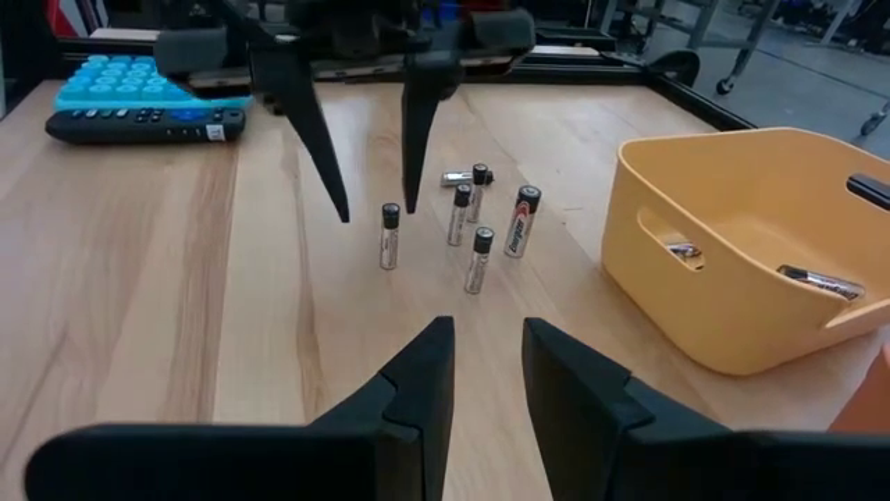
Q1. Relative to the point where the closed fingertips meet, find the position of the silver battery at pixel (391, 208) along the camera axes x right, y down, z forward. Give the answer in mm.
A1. (-42, -44, 147)

